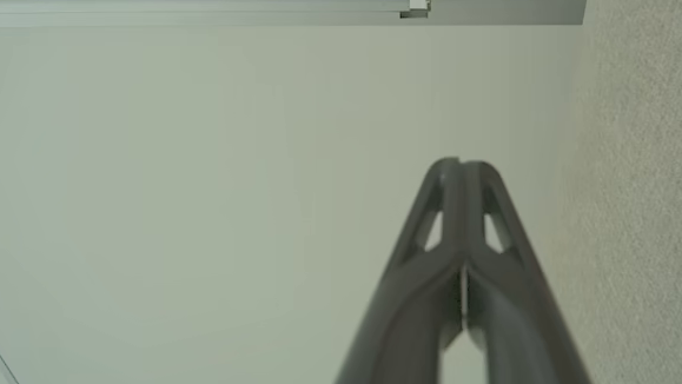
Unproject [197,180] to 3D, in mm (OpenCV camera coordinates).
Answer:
(-172, -16, 757)

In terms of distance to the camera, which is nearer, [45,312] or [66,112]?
[66,112]

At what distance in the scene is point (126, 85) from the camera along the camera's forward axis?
0.688 meters

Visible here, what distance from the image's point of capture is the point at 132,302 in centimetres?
88.6

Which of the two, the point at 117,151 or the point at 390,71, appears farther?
the point at 117,151

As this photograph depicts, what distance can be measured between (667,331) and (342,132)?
19.18 inches

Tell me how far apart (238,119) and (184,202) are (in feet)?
0.474

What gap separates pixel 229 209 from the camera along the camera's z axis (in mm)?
779

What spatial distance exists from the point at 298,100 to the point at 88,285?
41.4 cm

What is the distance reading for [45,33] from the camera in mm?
661

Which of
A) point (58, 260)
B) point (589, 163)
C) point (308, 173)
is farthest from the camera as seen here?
point (58, 260)

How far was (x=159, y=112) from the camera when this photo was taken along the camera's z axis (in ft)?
2.312

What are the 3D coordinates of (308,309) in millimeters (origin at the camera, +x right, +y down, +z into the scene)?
(-42, 164, 869)

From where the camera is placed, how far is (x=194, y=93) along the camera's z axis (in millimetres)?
687

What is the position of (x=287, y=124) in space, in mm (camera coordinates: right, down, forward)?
(-60, -80, 698)

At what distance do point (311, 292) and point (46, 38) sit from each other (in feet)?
1.476

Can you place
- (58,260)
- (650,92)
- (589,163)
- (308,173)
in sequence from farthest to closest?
(58,260) → (308,173) → (589,163) → (650,92)

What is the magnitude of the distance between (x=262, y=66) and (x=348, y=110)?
10.7 centimetres

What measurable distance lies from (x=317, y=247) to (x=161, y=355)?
0.317 meters

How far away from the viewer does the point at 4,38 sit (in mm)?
679

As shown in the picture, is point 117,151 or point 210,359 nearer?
point 117,151

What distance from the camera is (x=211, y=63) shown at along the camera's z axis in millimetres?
665

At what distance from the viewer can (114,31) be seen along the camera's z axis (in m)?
0.652
